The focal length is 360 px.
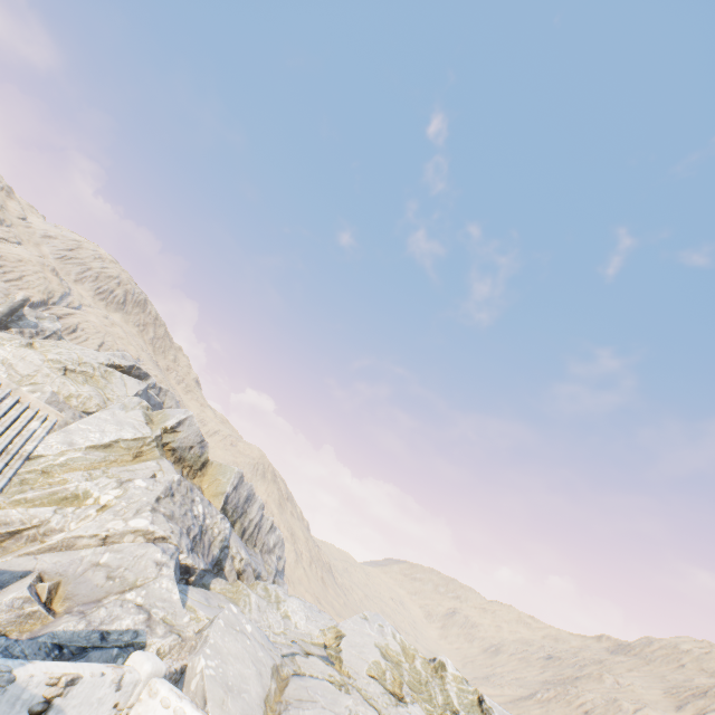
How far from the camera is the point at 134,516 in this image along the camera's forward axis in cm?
1639

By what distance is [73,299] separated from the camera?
229 ft

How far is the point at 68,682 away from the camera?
21.8 feet

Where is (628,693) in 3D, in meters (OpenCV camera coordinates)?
(48.88, 60.57, 64.50)

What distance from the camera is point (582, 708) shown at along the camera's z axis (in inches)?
2197

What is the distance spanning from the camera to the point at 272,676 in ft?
36.5

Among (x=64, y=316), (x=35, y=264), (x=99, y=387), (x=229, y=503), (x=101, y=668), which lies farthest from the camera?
(x=35, y=264)

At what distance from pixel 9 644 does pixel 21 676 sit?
4372mm

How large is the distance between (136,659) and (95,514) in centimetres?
1066

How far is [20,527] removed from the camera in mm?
14984

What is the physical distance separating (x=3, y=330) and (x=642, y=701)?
4104 inches

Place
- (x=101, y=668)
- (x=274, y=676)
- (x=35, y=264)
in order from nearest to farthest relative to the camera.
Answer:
1. (x=101, y=668)
2. (x=274, y=676)
3. (x=35, y=264)

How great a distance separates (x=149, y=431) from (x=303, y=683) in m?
21.0

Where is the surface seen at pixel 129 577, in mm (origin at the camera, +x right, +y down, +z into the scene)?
(-8552, 8218, 13383)

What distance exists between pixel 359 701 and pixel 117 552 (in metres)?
10.7

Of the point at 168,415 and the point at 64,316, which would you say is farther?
the point at 64,316

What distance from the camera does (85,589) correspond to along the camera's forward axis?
12.7 metres

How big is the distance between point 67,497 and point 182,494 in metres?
5.25

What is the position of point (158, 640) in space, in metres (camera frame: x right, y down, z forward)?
(-6.18, 8.77, 11.07)

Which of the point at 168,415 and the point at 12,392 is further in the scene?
the point at 168,415

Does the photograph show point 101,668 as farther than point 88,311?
No

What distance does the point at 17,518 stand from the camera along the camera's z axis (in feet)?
50.1

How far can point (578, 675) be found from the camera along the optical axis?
76812 mm
